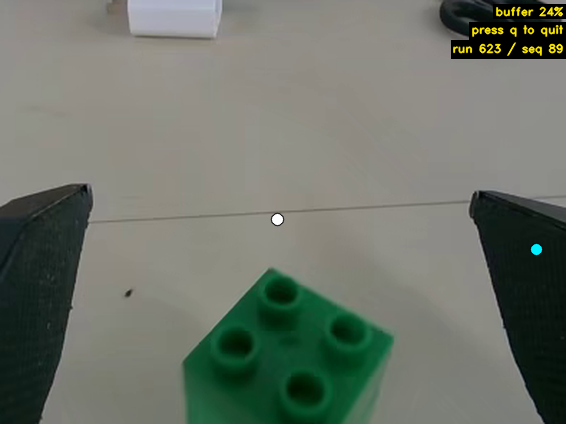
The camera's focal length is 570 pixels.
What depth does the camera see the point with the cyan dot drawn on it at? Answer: By my estimate, the point with the cyan dot drawn on it is 86 millimetres from the camera.
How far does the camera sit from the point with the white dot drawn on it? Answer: From where the picture was taken, the point with the white dot drawn on it is about 203 millimetres away.
